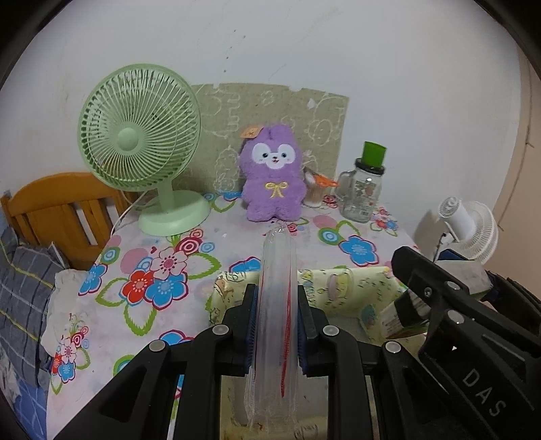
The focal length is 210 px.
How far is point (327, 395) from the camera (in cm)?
17.8
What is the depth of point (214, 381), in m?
0.049
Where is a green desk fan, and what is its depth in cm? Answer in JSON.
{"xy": [139, 123], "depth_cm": 21.2}
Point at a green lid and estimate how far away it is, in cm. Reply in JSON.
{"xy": [372, 152], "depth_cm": 37.6}
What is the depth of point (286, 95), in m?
0.403
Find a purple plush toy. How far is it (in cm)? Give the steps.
Location: (271, 159)
Edge pixels: (245, 175), (300, 171)
Size in pixels = sqrt((300 - 245)^2 + (175 - 171)^2) = 55 px
Real size ≈ 11.5 cm
Depth = focal length * real size / size in pixels = 210 * 11.5 / 55 = 43.9 cm
